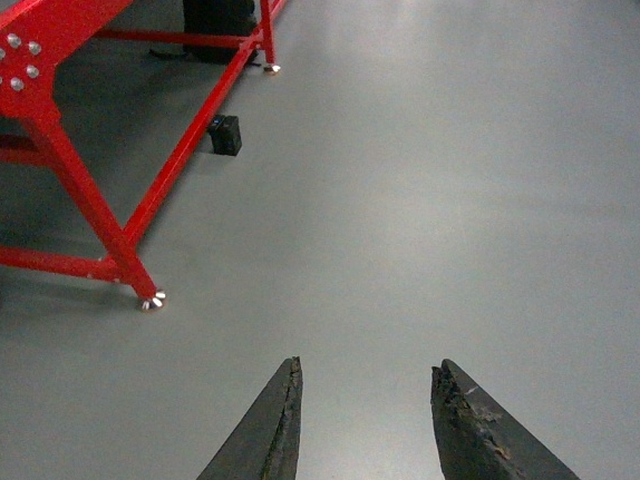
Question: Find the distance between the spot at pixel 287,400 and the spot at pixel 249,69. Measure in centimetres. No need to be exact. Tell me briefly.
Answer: Roughly 234 centimetres.

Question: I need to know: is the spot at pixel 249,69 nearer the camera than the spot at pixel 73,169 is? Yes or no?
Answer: no

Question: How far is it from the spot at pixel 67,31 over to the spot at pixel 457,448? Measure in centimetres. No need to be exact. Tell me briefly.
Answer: It comes to 96 centimetres.

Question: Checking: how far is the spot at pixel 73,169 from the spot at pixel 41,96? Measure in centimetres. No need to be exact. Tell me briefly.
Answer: About 15 centimetres apart.

